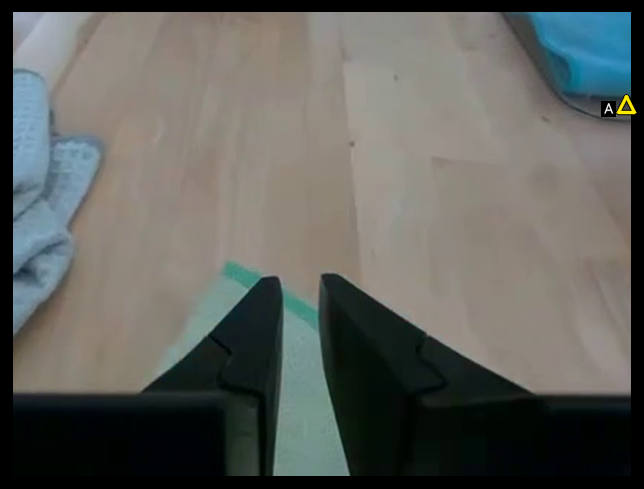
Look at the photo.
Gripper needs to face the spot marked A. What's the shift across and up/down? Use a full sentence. Getting the TCP in line with the spot marked A takes 24.5 centimetres right and 1.2 centimetres up.
